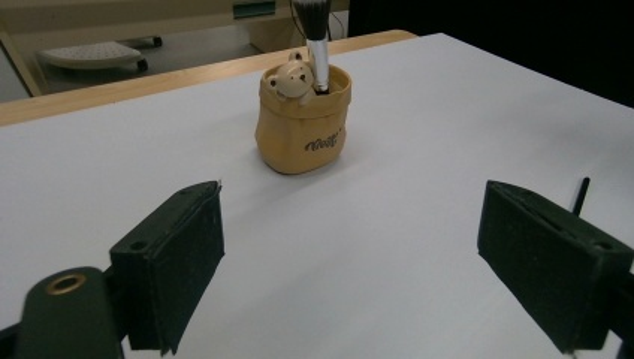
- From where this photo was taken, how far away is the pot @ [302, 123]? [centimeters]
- Maybe 26.2 centimeters.
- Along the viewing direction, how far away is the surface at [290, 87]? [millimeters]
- Maybe 233 millimeters.
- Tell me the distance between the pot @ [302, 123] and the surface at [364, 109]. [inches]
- Just about 6.2 inches.
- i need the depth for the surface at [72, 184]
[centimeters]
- I'd say 26.9 centimeters.
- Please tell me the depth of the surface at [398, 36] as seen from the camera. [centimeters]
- I'd estimate 68.2 centimeters.
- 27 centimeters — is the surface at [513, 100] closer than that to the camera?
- No.
